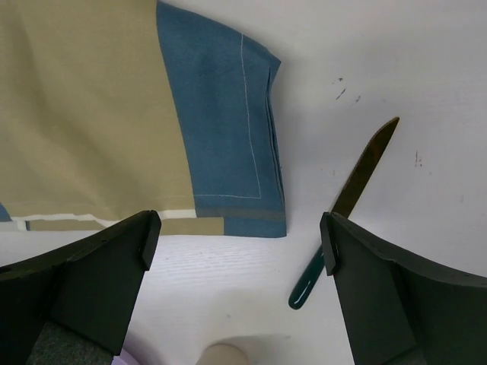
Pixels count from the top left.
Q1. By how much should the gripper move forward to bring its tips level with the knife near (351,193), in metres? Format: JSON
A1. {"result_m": 0.080}

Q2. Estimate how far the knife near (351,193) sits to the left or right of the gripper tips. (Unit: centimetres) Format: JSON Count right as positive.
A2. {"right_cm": 9.4}

